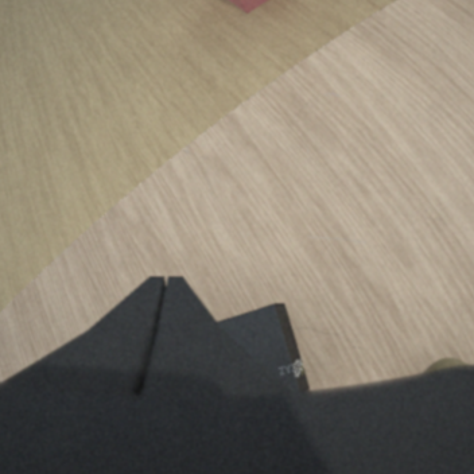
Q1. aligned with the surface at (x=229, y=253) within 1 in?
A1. no

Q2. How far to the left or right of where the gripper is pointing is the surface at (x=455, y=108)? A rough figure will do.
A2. 6 in to the right

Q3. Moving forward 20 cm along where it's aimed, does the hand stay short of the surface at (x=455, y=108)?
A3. no

